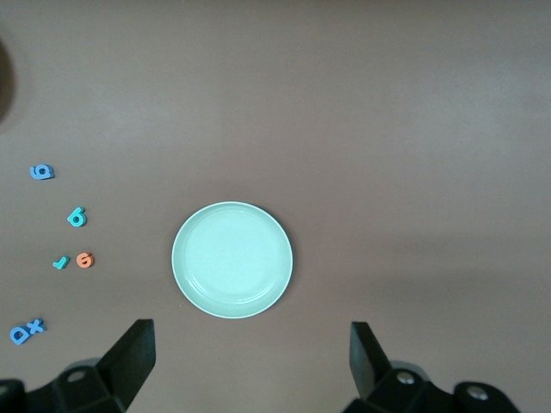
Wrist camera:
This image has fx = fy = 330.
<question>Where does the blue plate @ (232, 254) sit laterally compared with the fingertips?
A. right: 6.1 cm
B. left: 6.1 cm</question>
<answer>B</answer>
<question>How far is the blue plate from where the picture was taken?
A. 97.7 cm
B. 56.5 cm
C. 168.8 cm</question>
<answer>B</answer>
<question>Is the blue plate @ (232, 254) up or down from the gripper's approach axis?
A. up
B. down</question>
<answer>B</answer>
